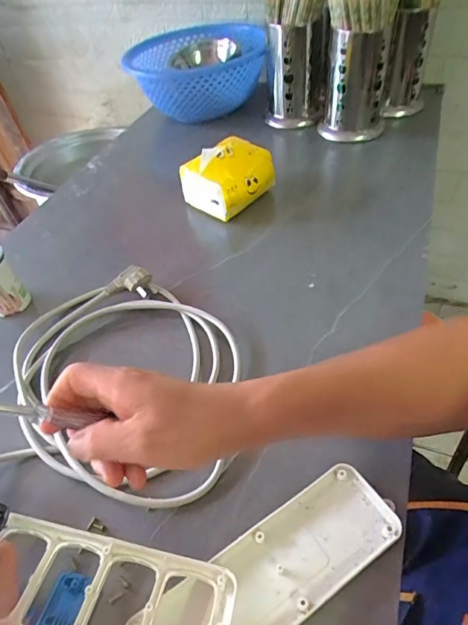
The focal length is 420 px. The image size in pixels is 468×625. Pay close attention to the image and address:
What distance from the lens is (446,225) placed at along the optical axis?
104.2 cm

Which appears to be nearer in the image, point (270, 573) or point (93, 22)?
point (270, 573)

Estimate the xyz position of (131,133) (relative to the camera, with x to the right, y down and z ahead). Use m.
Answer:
(-0.206, -0.361, 0.848)

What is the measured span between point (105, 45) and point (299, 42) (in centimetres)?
52.5

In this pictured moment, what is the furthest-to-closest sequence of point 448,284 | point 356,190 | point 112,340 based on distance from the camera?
1. point 448,284
2. point 356,190
3. point 112,340

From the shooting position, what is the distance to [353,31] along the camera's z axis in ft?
2.065

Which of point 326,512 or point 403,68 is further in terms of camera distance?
point 403,68

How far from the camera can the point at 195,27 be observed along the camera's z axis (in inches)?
34.79

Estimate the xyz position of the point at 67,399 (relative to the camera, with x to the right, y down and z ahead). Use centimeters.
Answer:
(-11.2, 5.9, 28.4)

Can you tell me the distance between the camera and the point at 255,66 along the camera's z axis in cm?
78.0

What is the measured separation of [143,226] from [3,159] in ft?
2.717

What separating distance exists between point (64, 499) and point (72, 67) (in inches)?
40.63

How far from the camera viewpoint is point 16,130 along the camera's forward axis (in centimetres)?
110.5

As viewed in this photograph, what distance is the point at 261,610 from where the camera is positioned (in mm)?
295

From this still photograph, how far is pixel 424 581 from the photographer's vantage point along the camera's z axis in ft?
1.329

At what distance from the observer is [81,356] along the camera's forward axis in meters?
0.476

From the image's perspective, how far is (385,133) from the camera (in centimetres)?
74.1

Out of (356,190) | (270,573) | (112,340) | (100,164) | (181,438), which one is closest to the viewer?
(181,438)

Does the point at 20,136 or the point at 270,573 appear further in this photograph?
the point at 20,136

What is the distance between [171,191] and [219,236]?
13.6cm

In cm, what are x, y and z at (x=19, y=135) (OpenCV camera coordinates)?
(-56.8, -46.9, 111.7)

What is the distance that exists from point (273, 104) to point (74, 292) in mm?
512

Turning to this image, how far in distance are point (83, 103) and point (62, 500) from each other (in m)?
1.039
